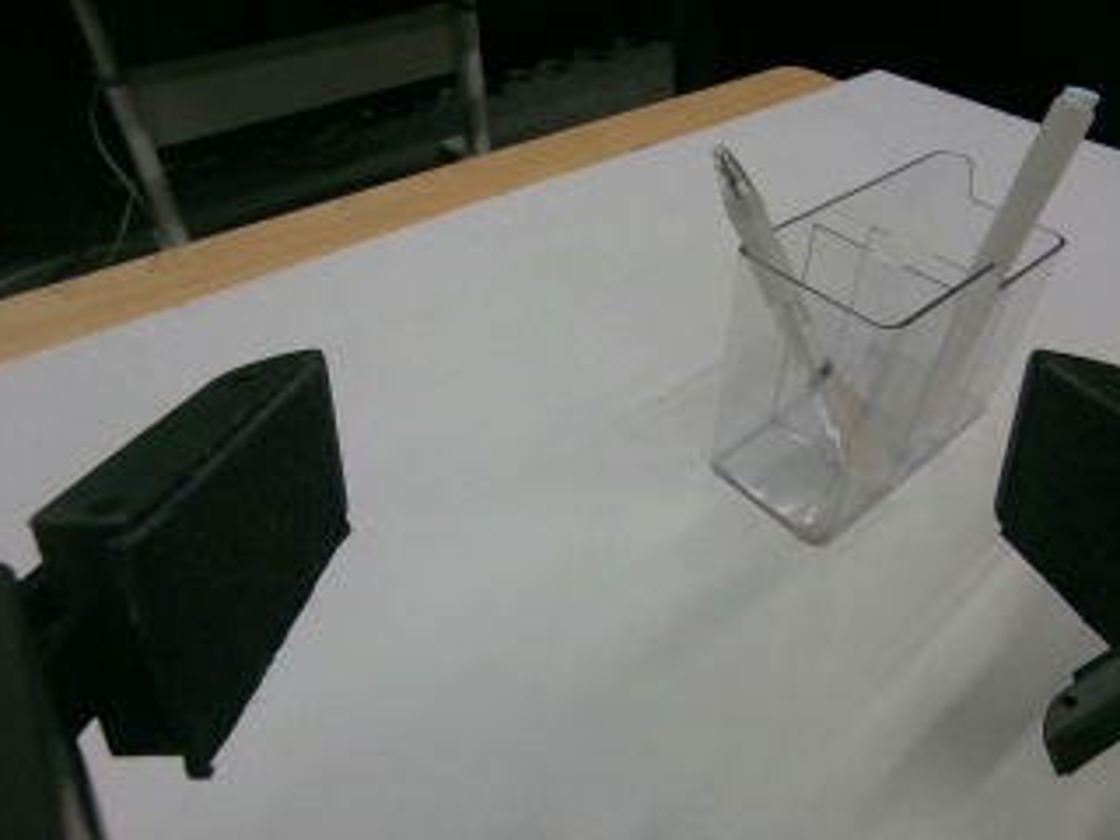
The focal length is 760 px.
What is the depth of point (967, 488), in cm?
31.3
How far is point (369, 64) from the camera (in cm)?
173.0
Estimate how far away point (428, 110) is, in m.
2.367
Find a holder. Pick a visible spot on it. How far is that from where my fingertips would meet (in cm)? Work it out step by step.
Where the fingertips would meet: at (683, 433), depth ≈ 11.2 cm
Holder: at (918, 327), depth ≈ 22.7 cm
Ahead = object depth - fingertip depth = 22.7 - 11.2 = 11.5 cm
Right of the fingertips ≈ 8.1 cm
Down from the fingertips ≈ -3.0 cm
Distance = √(ahead² + right² + down²) = √(11.5² + 8.1² + (-3.0)²) = 14.4 cm
